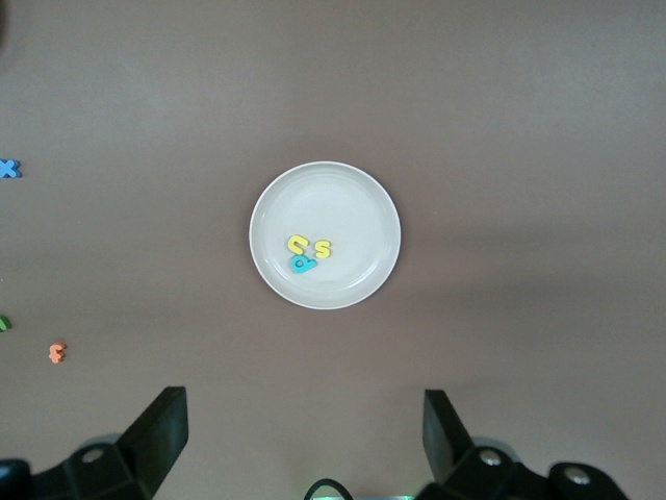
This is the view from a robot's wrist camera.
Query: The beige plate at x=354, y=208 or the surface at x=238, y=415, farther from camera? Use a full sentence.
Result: Comparing the surface at x=238, y=415 and the beige plate at x=354, y=208, the more distant object is the surface at x=238, y=415.
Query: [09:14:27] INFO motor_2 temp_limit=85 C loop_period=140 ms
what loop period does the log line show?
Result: the loop period is 140 ms.
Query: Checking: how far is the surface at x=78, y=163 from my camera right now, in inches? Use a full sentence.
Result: The camera sees the surface at x=78, y=163 at a depth of 20.9 inches.
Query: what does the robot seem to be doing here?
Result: it looks like it's gathering small colorful letter-like pieces together in one spot.
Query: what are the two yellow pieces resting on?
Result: they're sitting on a white plate.
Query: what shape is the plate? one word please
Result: round
